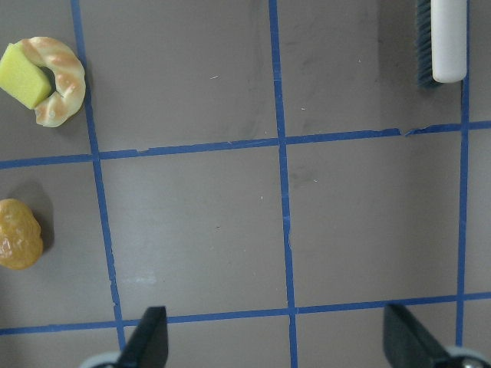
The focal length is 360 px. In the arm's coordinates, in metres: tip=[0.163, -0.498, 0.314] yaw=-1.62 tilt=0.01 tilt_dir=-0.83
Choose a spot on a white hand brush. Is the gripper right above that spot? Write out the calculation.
White hand brush: pixel (446, 39)
Going straight down, the gripper lands at: (256, 205)
Error right in the image ≈ 0.207 m
Error up in the image ≈ 0.187 m
Image right, in the arm's axes = (cos(yaw), sin(yaw)) = (cos(-1.62), sin(-1.62)) = (-0.049, -0.999)
Image up, in the arm's axes = (-sin(yaw), cos(yaw)) = (0.999, -0.049)
Move = error right × image right + error up × image up = 0.207 × (-0.049, -0.999) + 0.187 × (0.999, -0.049) = (0.177, -0.216) m
New position = tip + move = (0.163, -0.498) + (0.177, -0.216) = (0.340, -0.714) m
Length of the move = √(0.177² + (-0.216)²) = 0.279 m
Lined up (within 0.02 m)? 0.279 ≥ 0.02, so no
